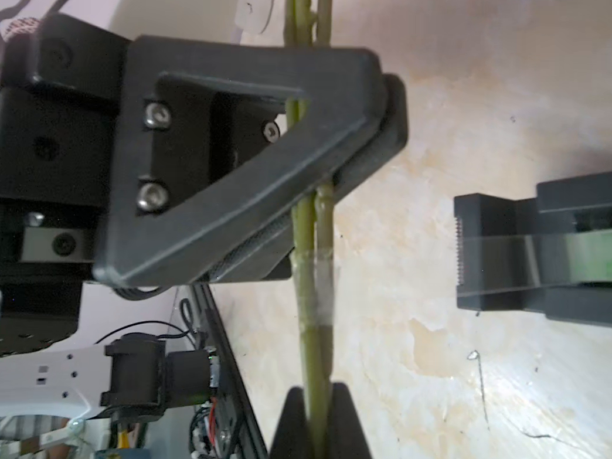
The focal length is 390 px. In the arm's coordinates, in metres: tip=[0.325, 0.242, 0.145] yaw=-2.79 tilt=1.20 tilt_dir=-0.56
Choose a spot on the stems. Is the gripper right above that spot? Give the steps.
Stems: at (312, 235)
Spot straight below the gripper: (598, 386)
Gap right in the image ≈ 0.014 m, ignoring height (the point only appears left of the landing spot because of the viewpoint)
Gap up in the image ≈ 0.035 m
Image right, in the arm's axes = (cos(yaw), sin(yaw)) = (cos(-2.79), sin(-2.79)) = (-0.939, -0.344)
Image up, in the arm's axes = (-sin(yaw), cos(yaw)) = (0.344, -0.939)
Move = gap right × image right + gap up × image up = 0.014 × (-0.939, -0.344) + 0.035 × (0.344, -0.939) = (-0.001, -0.038) m
New position = tip + move = (0.325, 0.242) + (-0.001, -0.038) = (0.324, 0.204) m
Distance to move = √((-0.001)² + (-0.038)²) = 0.038 m
Lined up (within 0.02 m)? 0.038 ≥ 0.02, so no
